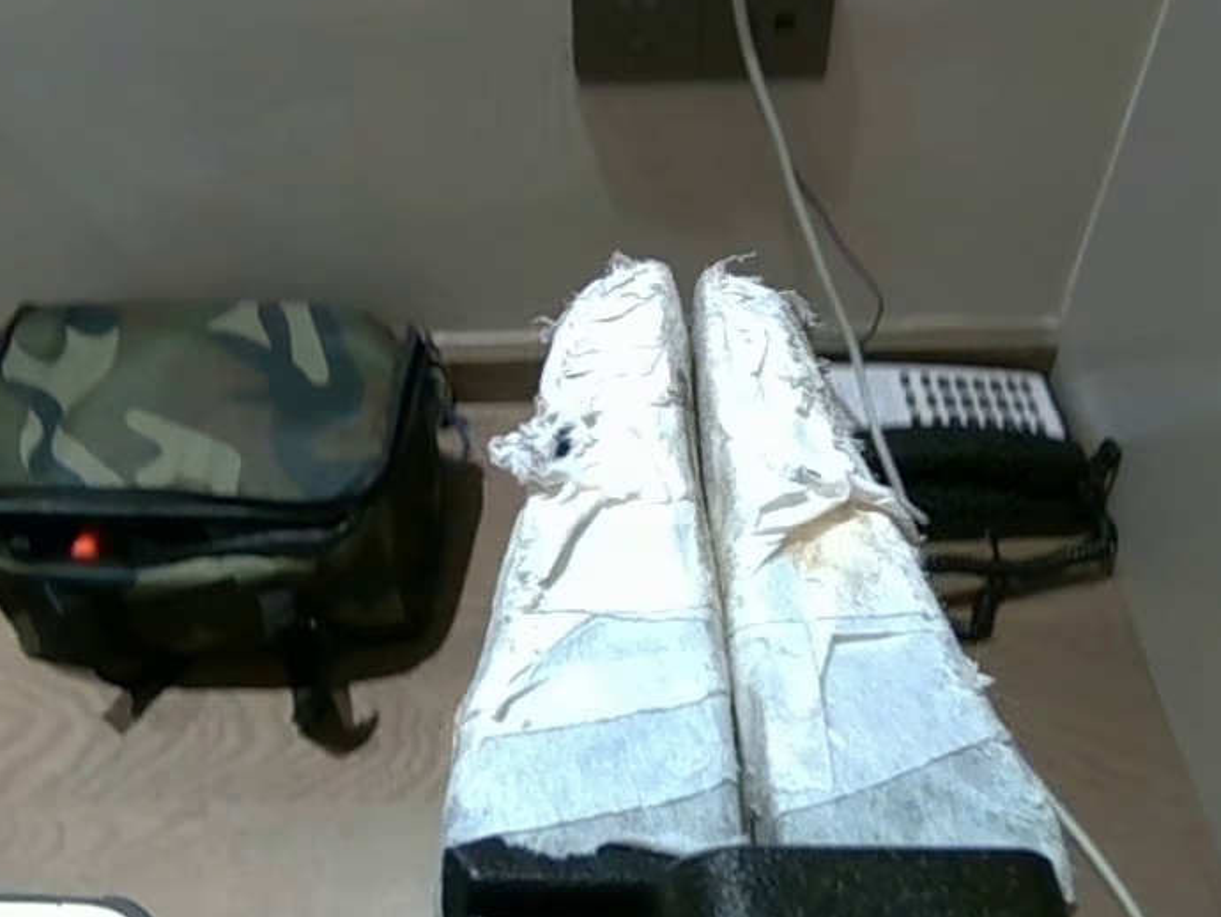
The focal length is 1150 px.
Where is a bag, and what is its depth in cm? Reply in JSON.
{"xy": [191, 471], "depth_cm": 76.0}
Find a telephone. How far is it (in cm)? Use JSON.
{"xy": [1009, 485], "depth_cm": 87.9}
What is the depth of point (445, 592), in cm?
88.9
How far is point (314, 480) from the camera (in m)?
0.75
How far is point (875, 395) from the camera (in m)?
0.95
